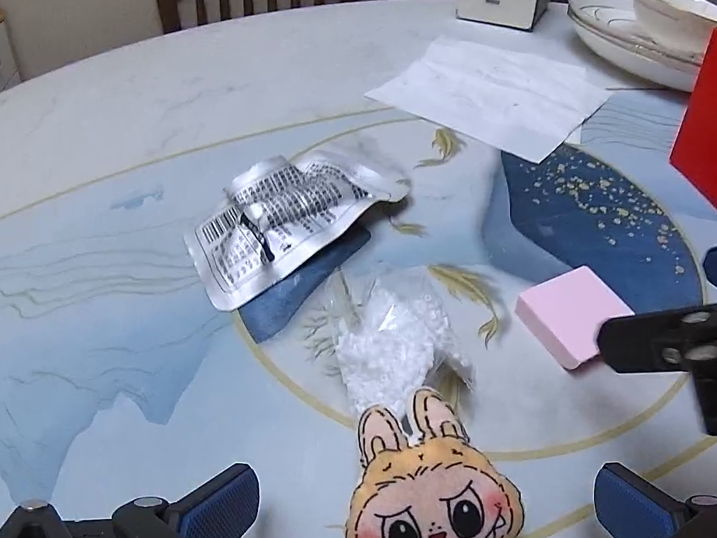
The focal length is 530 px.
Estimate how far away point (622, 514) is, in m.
0.123
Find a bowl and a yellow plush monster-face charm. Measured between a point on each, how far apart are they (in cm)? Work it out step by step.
Bowl: pixel (676, 17), depth: about 36.1 cm
Yellow plush monster-face charm: pixel (431, 506), depth: about 14.2 cm
Difference in the image plane: about 40.1 cm
Depth difference = 36.1 - 14.2 = 21.9 cm
Total distance = sqrt(difference in the image plane^2 + depth difference^2) = sqrt(40.1^2 + 21.9^2) = 45.7 cm
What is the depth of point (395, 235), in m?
0.256
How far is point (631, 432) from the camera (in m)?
0.193
